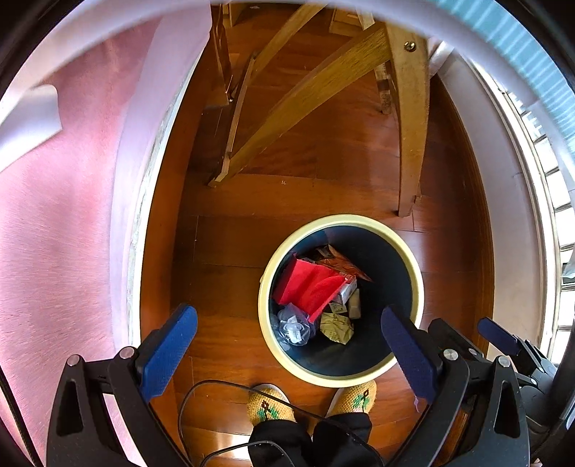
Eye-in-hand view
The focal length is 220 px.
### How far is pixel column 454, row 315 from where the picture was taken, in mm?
Pixel column 454, row 315 sits about 537 mm away.

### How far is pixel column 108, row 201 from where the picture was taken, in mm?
Pixel column 108, row 201 sits about 147 mm away.

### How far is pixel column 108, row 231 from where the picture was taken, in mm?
Pixel column 108, row 231 sits about 153 mm away.

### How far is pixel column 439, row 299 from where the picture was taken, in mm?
Pixel column 439, row 299 sits about 541 mm away.

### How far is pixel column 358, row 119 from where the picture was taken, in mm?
Pixel column 358, row 119 sits about 635 mm away.

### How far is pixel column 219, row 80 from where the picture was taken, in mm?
Pixel column 219, row 80 sits about 498 mm away.

